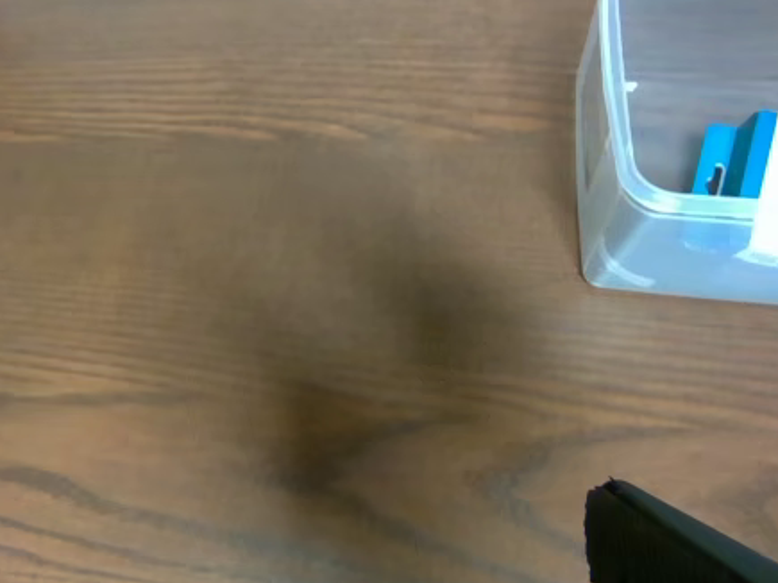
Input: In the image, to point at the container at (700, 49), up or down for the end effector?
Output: up
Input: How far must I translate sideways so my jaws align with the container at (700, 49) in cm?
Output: 26.2 centimeters to the right
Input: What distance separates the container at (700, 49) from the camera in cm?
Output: 38.1 centimeters
